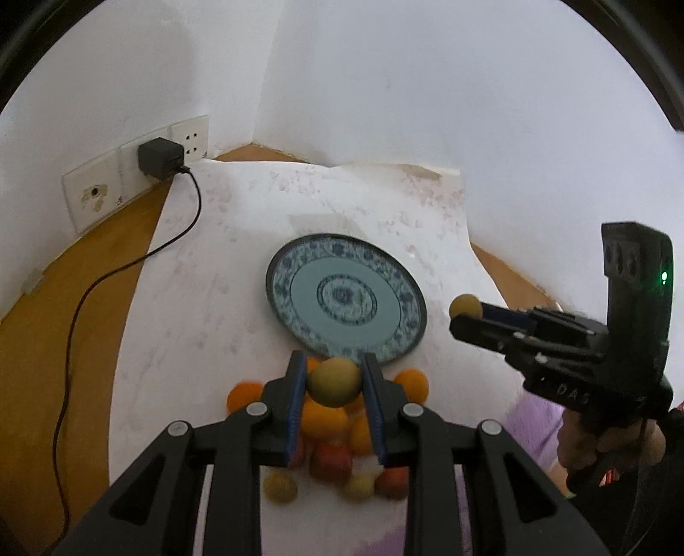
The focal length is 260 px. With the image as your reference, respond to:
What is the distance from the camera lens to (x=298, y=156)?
505mm

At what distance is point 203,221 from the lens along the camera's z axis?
0.978 feet

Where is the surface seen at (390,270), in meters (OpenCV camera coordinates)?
(0.074, -0.026, 0.322)

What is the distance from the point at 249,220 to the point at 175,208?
105 millimetres

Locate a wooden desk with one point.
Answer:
(64, 299)

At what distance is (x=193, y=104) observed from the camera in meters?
0.295

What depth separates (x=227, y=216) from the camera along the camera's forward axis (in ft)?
1.039

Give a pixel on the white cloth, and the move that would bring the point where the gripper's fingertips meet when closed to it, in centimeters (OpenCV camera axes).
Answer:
(205, 299), offset (-12.3, -2.7, 10.4)

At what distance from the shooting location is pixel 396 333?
26.6 centimetres

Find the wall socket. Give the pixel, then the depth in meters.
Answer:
(190, 139), 0.334 meters

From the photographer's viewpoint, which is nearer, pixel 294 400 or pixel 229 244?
pixel 294 400

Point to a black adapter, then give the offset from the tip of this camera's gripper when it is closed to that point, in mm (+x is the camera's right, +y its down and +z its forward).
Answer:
(160, 158), offset (-214, -201, 113)

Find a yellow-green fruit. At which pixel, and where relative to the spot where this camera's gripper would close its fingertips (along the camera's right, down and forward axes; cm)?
[334,381], offset (0.2, 0.3, -2.5)

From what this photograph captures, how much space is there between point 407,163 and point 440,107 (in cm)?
12.7

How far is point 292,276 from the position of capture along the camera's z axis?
278mm

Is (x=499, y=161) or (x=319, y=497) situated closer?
(x=319, y=497)

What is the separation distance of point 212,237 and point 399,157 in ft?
1.174

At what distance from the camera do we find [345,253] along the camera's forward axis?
0.324 m

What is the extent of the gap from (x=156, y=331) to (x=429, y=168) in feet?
1.524

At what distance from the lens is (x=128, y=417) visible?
0.466 feet

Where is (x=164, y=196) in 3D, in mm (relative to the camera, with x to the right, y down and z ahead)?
(-248, -140, 312)

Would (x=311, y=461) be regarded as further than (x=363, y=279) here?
No
